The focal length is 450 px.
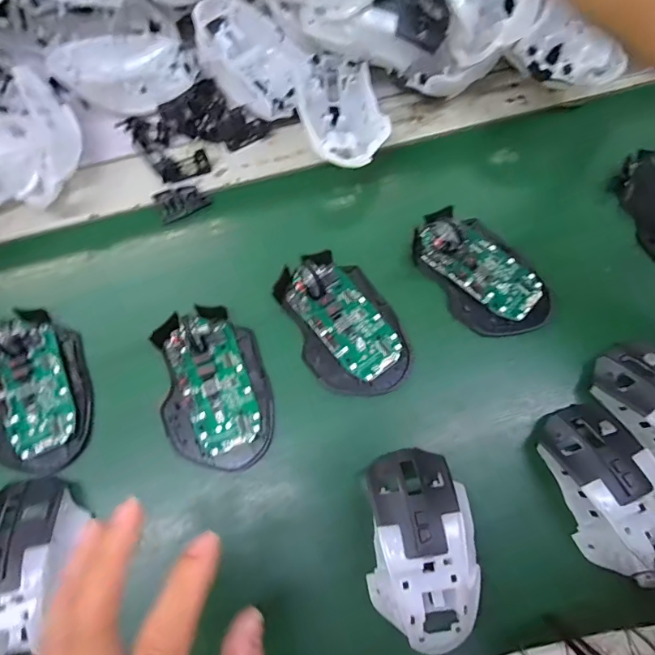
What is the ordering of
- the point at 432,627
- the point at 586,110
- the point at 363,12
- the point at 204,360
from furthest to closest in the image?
the point at 586,110
the point at 363,12
the point at 204,360
the point at 432,627

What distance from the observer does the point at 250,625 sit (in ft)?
0.632

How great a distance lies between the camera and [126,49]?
395mm

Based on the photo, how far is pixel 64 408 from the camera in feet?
0.997

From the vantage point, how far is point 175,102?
1.259 ft

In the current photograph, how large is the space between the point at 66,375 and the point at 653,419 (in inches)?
15.51

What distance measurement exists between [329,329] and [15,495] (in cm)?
22.5

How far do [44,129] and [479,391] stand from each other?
0.420 metres

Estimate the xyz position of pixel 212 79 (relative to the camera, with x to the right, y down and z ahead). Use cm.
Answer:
(-10.0, -21.6, 40.2)

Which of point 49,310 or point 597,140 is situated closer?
point 49,310

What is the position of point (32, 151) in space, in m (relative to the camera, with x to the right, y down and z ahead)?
(-0.220, -0.131, 0.342)

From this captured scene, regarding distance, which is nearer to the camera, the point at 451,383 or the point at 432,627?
the point at 432,627

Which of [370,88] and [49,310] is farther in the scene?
[370,88]

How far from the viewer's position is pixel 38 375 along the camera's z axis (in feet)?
1.020

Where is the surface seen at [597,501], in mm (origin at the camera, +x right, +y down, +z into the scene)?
(164, 106, 272)

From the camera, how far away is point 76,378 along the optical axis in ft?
1.033

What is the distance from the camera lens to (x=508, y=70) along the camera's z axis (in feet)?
1.364

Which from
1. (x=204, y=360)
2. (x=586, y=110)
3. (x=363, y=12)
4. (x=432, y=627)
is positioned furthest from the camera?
(x=586, y=110)

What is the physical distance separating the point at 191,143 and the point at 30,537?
0.312m

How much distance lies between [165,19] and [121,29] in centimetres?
3.9

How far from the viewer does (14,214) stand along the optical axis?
1.206 ft

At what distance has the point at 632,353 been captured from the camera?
32.1cm

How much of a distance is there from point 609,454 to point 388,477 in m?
0.137
